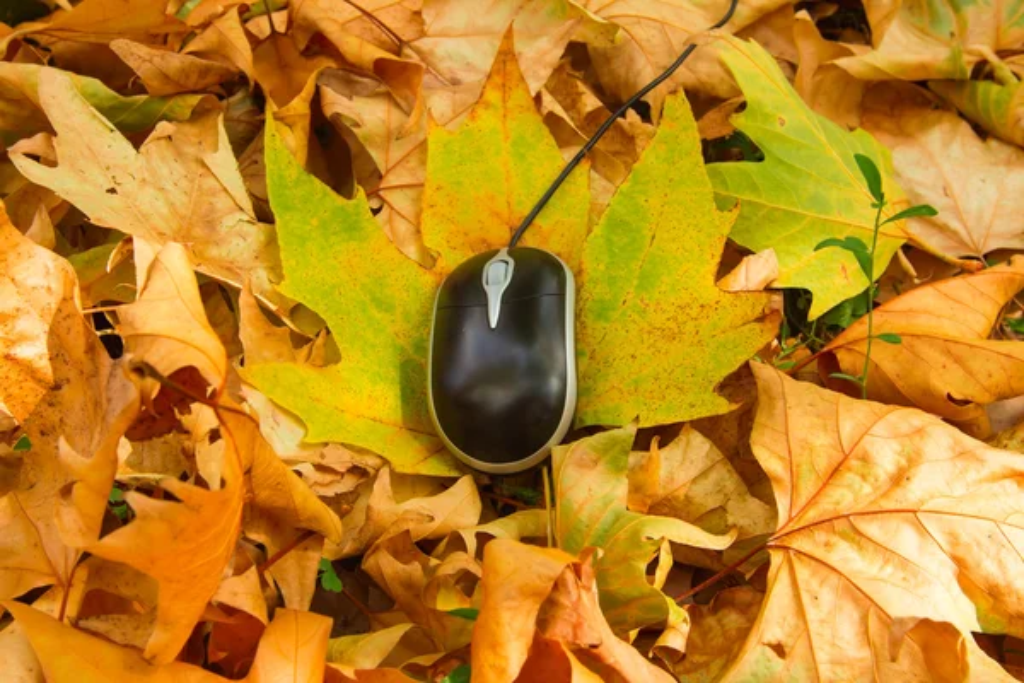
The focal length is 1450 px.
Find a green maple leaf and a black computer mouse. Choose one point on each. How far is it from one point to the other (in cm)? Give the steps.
Green maple leaf: at (482, 209), depth ≈ 67.7 cm
Black computer mouse: at (504, 359), depth ≈ 62.6 cm
Gap across the image ≈ 7.0 cm
Depth gap = 67.7 - 62.6 = 5.1 cm
Straight-line distance = √(gap across the image² + depth gap²) = √(7.0² + 5.1²) = 8.7 cm
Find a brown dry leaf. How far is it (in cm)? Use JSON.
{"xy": [157, 185], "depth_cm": 66.2}
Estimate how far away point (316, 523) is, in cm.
60.8
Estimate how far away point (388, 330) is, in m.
0.652
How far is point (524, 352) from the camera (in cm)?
62.5
